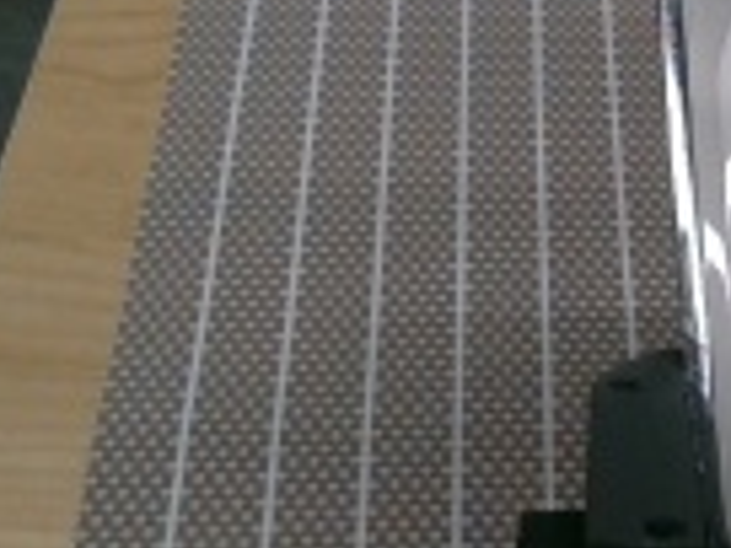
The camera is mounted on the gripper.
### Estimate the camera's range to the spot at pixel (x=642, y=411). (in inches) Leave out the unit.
3.5

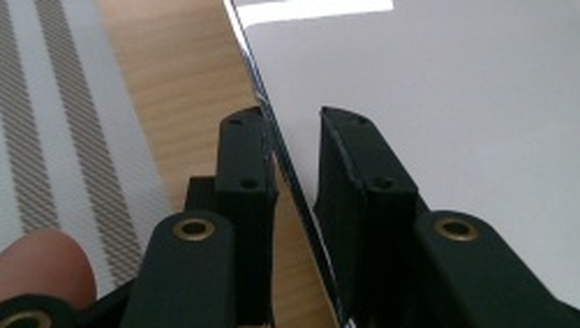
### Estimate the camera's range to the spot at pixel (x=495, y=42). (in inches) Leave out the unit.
7.0

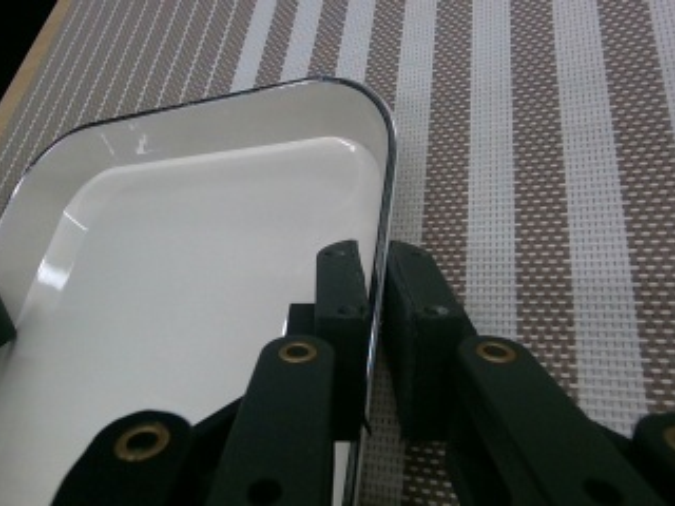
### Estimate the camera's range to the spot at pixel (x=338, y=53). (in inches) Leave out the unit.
6.4

